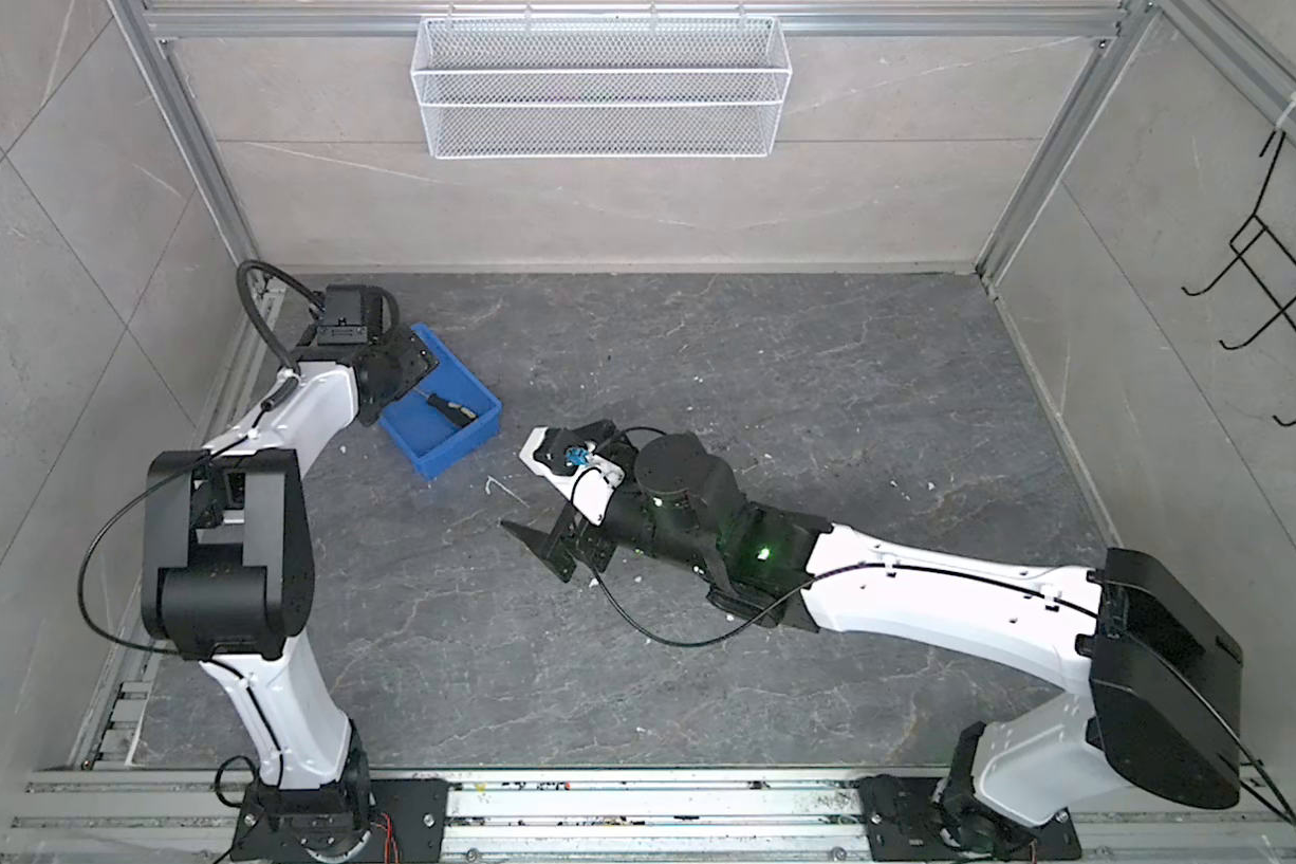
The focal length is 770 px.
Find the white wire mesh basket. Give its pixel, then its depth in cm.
(470, 99), 102.6 cm
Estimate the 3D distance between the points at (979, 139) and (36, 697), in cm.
132.1
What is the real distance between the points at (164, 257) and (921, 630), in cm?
98.0
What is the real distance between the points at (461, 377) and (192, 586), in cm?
54.4
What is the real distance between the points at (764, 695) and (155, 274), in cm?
90.1
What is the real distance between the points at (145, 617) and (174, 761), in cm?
41.3
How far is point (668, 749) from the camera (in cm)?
79.6
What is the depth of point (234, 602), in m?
0.496
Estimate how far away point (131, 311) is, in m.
0.947
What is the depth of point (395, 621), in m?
0.879
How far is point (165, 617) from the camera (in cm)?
49.4
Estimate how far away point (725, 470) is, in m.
0.571
